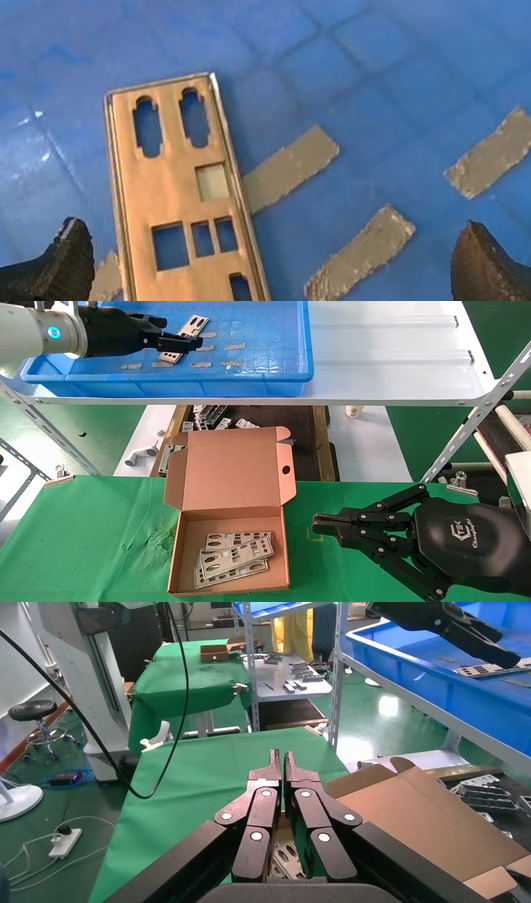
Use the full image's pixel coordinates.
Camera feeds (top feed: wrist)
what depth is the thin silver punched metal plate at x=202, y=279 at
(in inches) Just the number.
8.2
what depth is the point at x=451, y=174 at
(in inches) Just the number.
9.3
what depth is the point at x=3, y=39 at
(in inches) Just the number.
11.2
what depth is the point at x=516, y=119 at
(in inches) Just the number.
9.9
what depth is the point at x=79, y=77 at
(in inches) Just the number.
10.6
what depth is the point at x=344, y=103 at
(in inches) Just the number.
10.1
